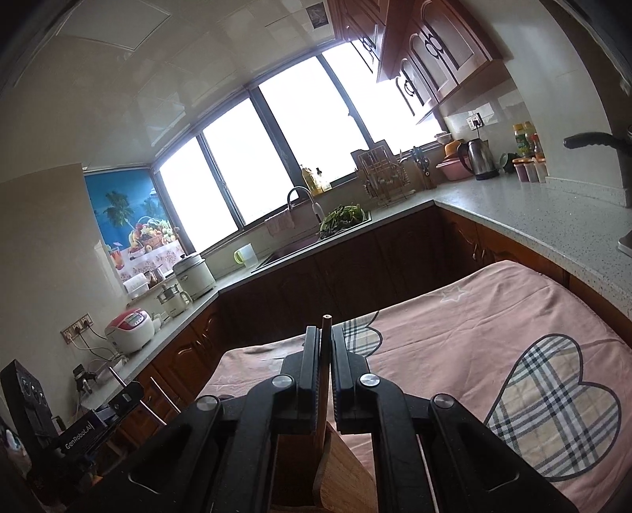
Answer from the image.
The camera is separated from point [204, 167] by 2013 mm.
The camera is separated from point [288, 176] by 1947 mm.
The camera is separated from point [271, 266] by 1408 mm.
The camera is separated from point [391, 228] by 1208 mm.
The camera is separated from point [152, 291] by 1518 mm.
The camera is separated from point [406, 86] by 1174 mm.
